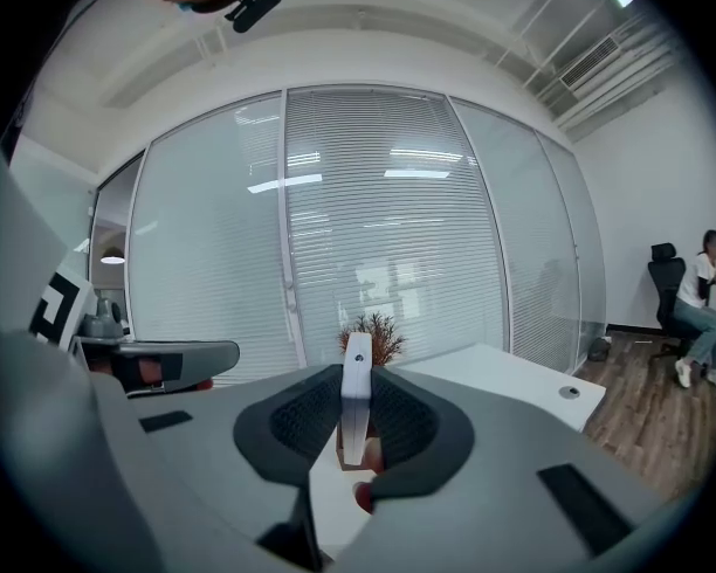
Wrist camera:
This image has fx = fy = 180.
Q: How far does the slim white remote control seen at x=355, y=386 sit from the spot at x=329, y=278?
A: 64.7cm
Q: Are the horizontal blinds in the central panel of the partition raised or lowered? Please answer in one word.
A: Lowered
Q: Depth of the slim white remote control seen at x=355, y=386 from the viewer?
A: 10.1cm
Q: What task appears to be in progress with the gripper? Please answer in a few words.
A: Holding a slim white object
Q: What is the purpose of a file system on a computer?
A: A file system organises how data is stored on and retrieved from a storage device.
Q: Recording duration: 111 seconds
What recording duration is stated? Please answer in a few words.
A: 111 seconds
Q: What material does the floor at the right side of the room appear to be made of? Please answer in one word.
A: Wood
